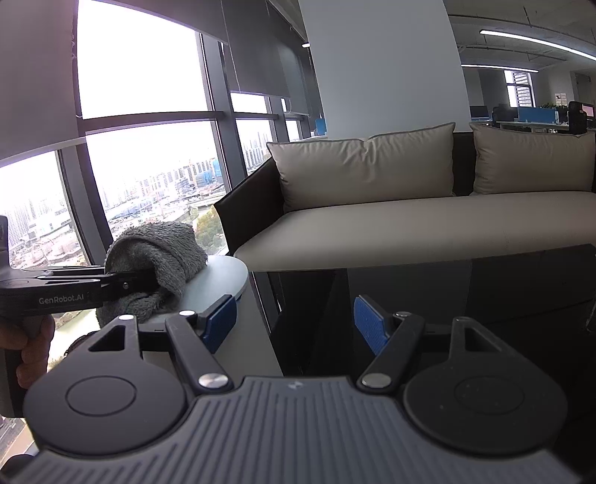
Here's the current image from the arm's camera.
Prompt: Which one is deeper in the image, the surface at x=472, y=137 or the surface at x=406, y=101?
Response: surface at x=406, y=101

Prompt: Find the difference in distance from the camera, the surface at x=510, y=74 versus the surface at x=218, y=10. (in metres) Digits only.
Response: 2.74

Prompt: distance from camera to the surface at x=185, y=259 (metres)? Digits only.
Response: 0.25

Prompt: Please estimate how far the surface at x=472, y=137 lies from the surface at x=82, y=154. (in metres) Digits only.
Response: 2.05

Prompt: Tell me how far into the scene the surface at x=246, y=50 sits, measured from the camera. (in metres) Digits only.
Response: 2.55

Prompt: What is the distance between the camera and the surface at x=82, y=154 (metres)? Digits only.
Response: 0.95

Prompt: Taking depth into account, what's the distance between the surface at x=246, y=50 and the surface at x=510, y=74 (metres)? Digits only.
Response: 6.77

